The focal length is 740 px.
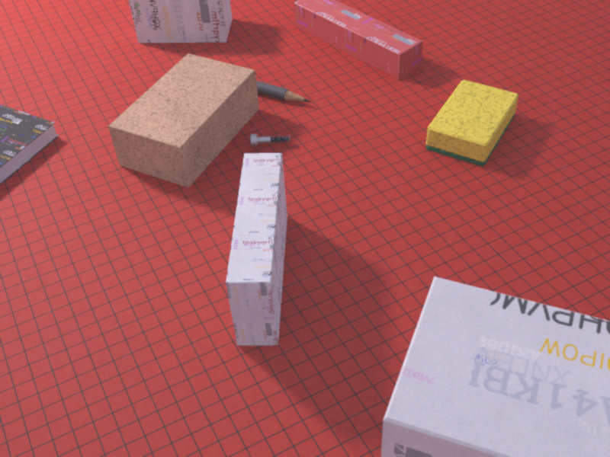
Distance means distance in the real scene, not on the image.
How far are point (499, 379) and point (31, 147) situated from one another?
777mm

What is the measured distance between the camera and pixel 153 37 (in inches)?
41.48

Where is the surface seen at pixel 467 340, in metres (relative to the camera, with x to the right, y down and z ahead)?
(0.050, 0.035, 0.229)

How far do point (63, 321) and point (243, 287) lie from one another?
0.668ft

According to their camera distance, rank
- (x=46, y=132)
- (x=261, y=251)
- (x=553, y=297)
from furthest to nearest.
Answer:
(x=46, y=132), (x=553, y=297), (x=261, y=251)

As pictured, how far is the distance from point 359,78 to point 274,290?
1.394 ft

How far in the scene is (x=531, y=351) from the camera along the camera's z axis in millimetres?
225

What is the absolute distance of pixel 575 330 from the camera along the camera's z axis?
0.753ft

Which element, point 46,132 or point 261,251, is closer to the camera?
point 261,251

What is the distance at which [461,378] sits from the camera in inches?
8.62

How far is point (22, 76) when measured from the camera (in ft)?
3.324

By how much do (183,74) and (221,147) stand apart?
0.341 feet

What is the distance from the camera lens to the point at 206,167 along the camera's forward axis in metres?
0.858

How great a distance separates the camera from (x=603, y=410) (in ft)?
0.687

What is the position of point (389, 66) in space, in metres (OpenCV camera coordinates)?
(0.110, -0.212, 0.967)

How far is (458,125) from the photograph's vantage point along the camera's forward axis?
2.759ft

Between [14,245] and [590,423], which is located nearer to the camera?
[590,423]

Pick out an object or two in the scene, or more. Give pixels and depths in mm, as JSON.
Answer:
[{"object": "box", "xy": [258, 250], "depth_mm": 638}, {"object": "sponge", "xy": [472, 123], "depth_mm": 843}]
